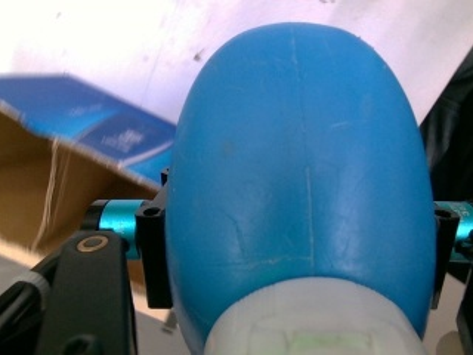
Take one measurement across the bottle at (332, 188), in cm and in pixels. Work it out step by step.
Actual size ~ 6.2 cm
Opposite edges: (167, 188), (429, 188)
Apparent size = 429 - 167 = 262 px
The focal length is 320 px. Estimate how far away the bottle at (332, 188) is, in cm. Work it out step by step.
Distance = focal length * actual size / apparent size = 320 * 6.2 / 262 = 7.6 cm
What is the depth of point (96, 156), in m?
0.22
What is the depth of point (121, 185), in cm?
37.8
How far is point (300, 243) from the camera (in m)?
0.07
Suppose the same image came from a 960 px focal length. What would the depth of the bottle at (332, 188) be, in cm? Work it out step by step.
Distance = focal length * actual size / apparent size = 960 * 6.2 / 262 = 22.7 cm
